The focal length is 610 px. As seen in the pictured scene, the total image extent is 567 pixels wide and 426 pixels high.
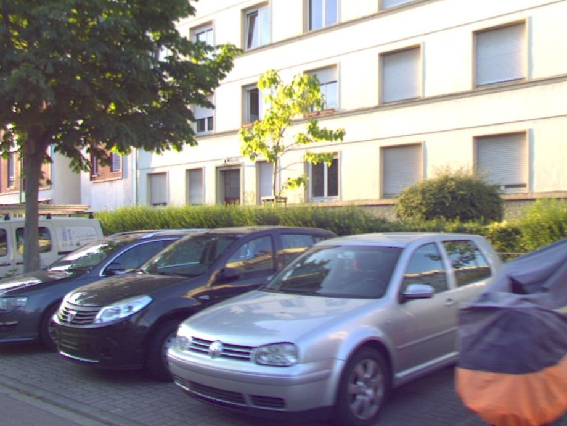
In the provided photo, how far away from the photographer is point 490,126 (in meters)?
17.5

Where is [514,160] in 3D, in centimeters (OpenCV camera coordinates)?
(654, -144, 1706)

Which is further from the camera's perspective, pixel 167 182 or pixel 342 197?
pixel 167 182

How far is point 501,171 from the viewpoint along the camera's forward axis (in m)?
17.3

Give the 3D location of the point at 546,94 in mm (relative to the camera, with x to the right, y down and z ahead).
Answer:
(7099, -3108, 16289)

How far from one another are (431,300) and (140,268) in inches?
150

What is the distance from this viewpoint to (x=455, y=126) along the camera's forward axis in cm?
1823

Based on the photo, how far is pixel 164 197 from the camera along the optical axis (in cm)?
2893

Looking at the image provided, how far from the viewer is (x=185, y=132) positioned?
34.5 feet

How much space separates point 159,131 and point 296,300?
605cm

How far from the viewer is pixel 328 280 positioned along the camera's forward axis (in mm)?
6611

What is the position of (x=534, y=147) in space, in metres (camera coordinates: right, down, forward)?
(6.86, -1.74, 16.51)

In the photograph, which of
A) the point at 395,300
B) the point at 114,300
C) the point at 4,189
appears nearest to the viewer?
the point at 395,300

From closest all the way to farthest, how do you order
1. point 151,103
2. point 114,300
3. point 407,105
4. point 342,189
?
point 114,300 → point 151,103 → point 407,105 → point 342,189

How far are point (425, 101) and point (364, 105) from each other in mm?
2384

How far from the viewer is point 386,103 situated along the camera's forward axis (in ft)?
66.5

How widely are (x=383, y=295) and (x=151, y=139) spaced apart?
21.1 ft

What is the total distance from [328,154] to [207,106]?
24.4 ft

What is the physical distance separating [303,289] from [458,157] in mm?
13654

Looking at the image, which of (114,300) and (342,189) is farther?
(342,189)

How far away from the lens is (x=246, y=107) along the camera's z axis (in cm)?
2510

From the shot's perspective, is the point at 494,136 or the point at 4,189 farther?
the point at 4,189

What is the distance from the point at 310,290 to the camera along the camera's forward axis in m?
5.47
